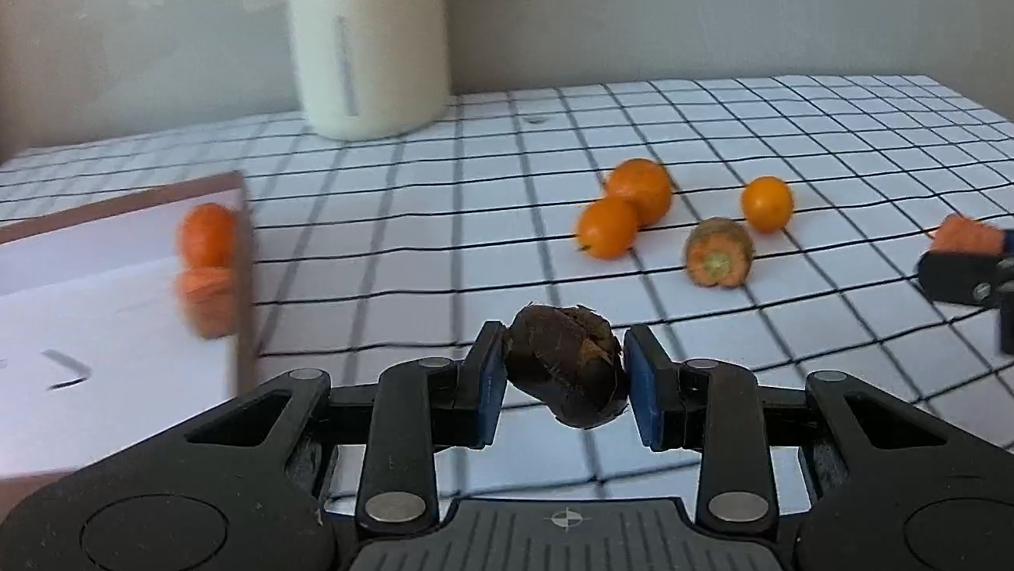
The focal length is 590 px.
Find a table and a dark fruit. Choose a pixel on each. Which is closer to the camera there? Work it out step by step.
Table: at (843, 142), depth ≈ 44.9 cm
Dark fruit: at (566, 363), depth ≈ 13.4 cm
Comparison: 13.4 < 44.9
Answer: dark fruit
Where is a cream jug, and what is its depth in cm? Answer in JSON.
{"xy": [365, 1], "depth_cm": 41.2}
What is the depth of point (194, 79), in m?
0.521
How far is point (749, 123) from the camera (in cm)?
48.5
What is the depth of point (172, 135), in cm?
49.1
